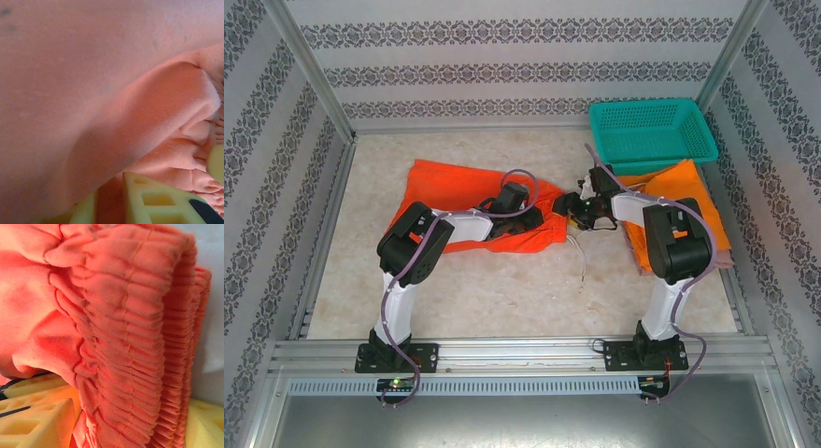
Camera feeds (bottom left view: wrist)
[request] depth of the gathered waistband located at 134,340
[reply] 65 mm
[request] depth of the point at 164,400
[reply] 74 mm
[request] depth of the point at 8,292
[reply] 93 mm
